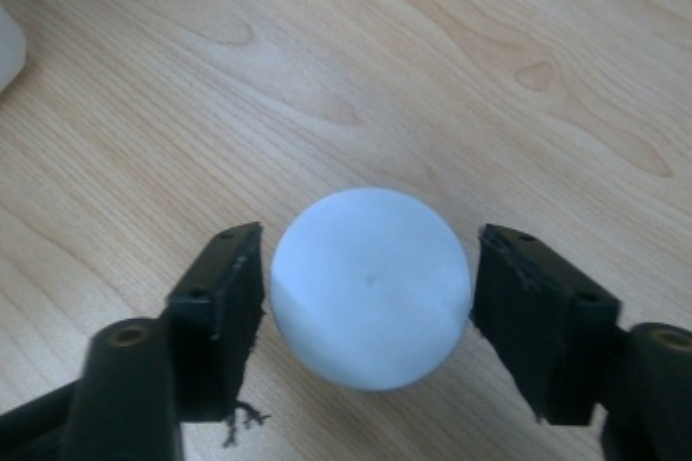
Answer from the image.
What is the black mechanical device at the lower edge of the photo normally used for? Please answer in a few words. Gripping and holding objects
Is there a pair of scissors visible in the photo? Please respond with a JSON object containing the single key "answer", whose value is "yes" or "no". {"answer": "no"}
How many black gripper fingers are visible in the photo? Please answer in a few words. Two gripper fingers
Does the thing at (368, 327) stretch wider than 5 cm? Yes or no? No
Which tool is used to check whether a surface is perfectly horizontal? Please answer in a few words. A spirit level
